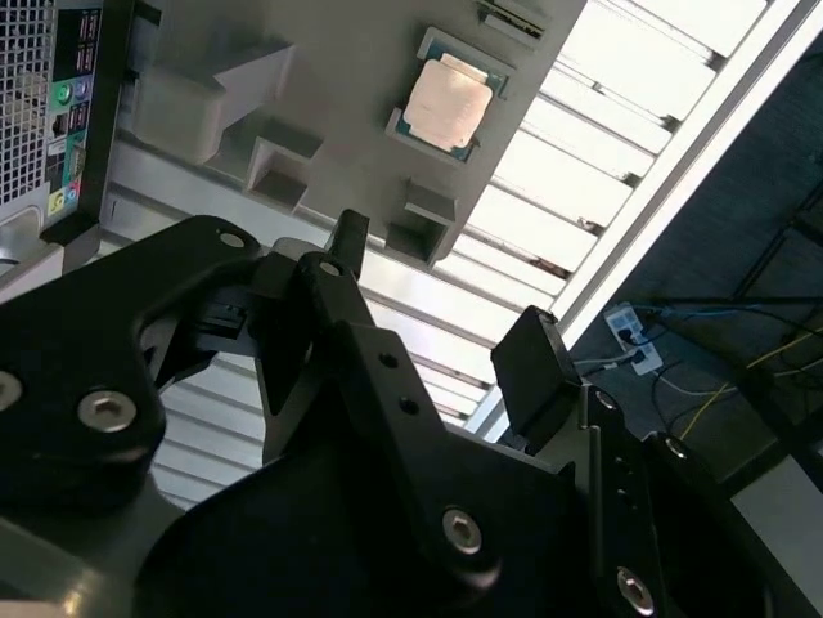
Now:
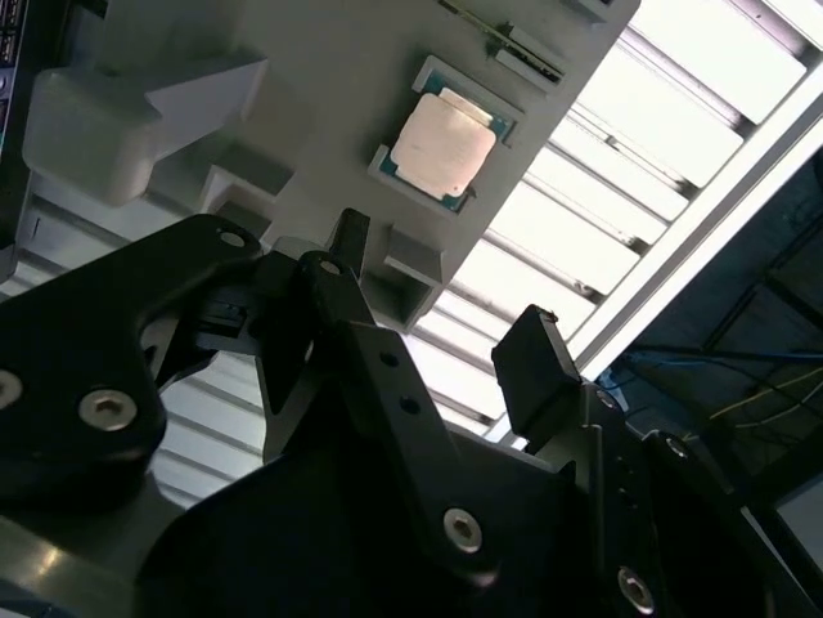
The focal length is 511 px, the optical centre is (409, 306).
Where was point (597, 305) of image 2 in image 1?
[598, 237]
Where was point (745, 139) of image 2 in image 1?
[717, 72]
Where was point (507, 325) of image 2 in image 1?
[519, 262]
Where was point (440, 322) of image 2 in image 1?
[459, 264]
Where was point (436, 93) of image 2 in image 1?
[437, 58]
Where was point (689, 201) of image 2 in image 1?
[672, 134]
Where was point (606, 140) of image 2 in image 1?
[592, 87]
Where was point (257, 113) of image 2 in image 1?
[289, 92]
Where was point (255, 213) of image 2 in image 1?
[292, 178]
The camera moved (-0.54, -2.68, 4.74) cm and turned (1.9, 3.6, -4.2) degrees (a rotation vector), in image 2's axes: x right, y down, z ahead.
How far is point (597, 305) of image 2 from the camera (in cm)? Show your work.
Match in image 1: (598, 237)
Lens distortion: small
Without the rotation = (598, 237) rotated by (-1.9, -3.6, 4.2) degrees = (566, 268)
Shift in y = 268 - 305 = -37 px
Pixels from centre = 268 - 306 = -38 px
Depth = (focal length × move down - pixels from centre × move ahead) / shift = (511 × (-2.68) - (-38) × 4.74) / (-37) = (-1369.48 - (-180.12)) / (-37) = -1189.36 / (-37) = 32.1 cm
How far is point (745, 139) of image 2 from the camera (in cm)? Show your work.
Match in image 1: (717, 72)
Lens distortion: small
Without the rotation = (717, 72) rotated by (-1.9, -3.6, 4.2) degrees = (686, 121)
Shift in x = 686 - 745 = -59 px
Pixels from centre = 686 - 409 = 277 px
Depth = (focal length × move right - pixels from centre × move ahead) / shift = (511 × (-0.54) - 277 × 4.74) / (-59) = (-275.94 - 1312.98) / (-59) = -1588.92 / (-59) = 26.9 cm
